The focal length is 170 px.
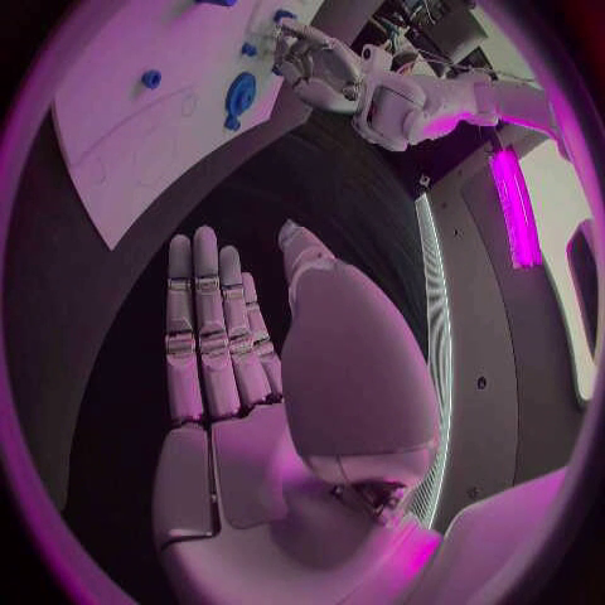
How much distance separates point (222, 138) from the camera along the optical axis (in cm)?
23.0

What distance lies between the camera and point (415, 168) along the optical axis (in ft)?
7.590

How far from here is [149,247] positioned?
0.711ft

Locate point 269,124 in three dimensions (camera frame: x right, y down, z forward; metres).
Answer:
(-0.076, -0.378, 0.356)

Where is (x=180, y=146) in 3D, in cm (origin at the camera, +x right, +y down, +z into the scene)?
(-15.5, -16.5, 15.8)

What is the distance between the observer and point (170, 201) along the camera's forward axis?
8.45 inches

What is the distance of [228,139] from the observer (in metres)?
0.249

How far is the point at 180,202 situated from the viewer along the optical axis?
0.244 m

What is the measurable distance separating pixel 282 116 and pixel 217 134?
29.5 centimetres

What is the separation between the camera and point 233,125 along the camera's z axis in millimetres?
211

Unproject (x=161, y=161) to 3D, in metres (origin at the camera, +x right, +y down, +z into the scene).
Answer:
(-0.168, -0.139, 0.143)

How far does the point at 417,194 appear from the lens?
253.4 cm

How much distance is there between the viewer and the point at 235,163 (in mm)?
346
